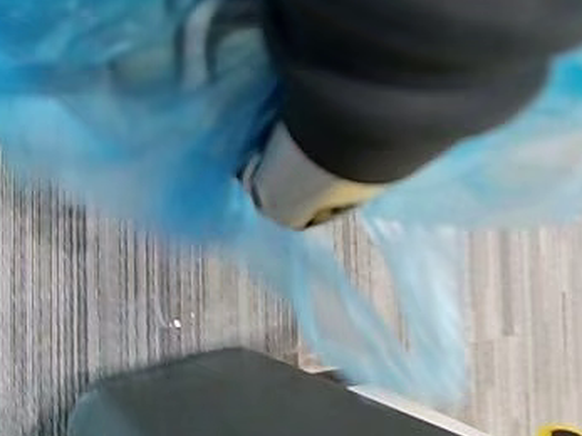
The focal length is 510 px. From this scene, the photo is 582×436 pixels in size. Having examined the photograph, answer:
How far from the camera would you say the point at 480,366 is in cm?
100.3

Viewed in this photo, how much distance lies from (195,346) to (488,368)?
0.608 meters

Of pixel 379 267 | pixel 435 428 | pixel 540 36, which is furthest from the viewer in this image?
pixel 379 267

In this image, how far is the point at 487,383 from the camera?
1.015 meters

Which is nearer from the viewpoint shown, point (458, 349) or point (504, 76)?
point (504, 76)

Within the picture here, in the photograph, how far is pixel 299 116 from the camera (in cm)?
7.5

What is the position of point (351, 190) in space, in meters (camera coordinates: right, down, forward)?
(0.010, -0.005, 0.088)

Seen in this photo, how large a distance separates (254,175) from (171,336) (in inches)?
22.04

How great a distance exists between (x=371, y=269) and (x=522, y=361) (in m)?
0.447

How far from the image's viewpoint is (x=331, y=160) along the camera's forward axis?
0.259 ft

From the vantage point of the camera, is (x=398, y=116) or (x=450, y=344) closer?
(x=398, y=116)

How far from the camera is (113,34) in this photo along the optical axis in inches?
3.47

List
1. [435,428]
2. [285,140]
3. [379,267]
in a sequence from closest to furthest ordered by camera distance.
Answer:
[285,140] < [435,428] < [379,267]

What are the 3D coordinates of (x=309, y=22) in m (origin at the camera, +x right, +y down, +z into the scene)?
(0.002, -0.024, 0.062)

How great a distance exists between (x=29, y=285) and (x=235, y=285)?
0.260m

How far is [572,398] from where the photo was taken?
3.920 ft

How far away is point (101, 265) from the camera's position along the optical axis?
1.870 feet

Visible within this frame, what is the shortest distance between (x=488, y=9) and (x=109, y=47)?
0.067 meters

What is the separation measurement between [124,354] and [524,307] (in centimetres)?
80.6

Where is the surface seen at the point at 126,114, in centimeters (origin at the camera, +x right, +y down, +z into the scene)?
(-3.5, -2.2, 10.2)

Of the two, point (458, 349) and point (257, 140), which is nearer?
point (257, 140)

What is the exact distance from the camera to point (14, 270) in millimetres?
516

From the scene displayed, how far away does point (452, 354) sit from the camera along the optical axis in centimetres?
95.3
